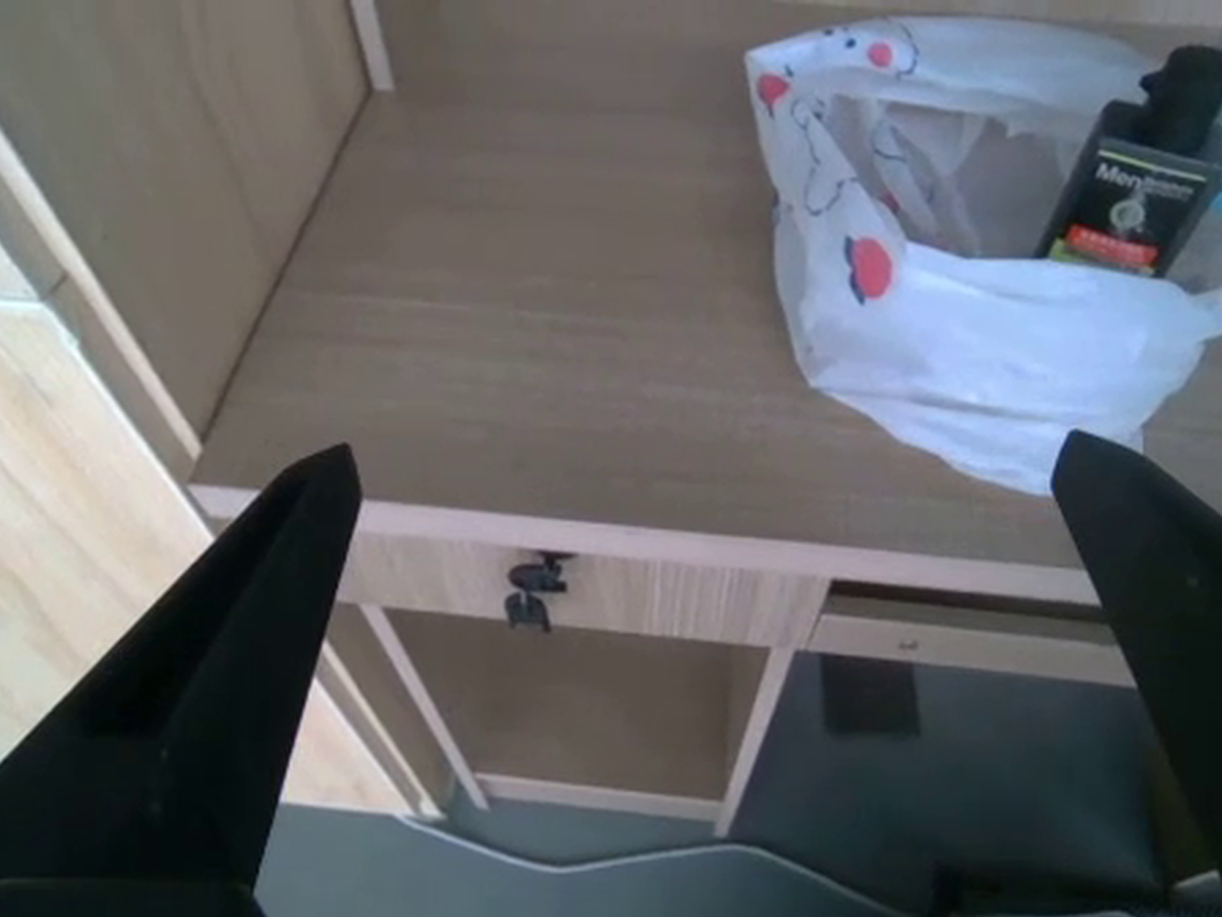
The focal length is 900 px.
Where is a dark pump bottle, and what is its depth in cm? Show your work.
Position in the image: (1149, 173)
Edges: (1091, 134), (1213, 195)
Apparent span = √((1213 − 1091)² + (195 − 134)²) = 136 px
Physical span ≈ 6.2 cm
Distance = focal length × physical span ÷ apparent span = 900 × 6.2 ÷ 136 = 41.0 cm
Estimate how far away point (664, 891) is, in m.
0.973
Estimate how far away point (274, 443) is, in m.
0.431
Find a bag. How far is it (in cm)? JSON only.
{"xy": [991, 350], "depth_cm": 36.9}
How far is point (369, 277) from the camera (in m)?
0.493
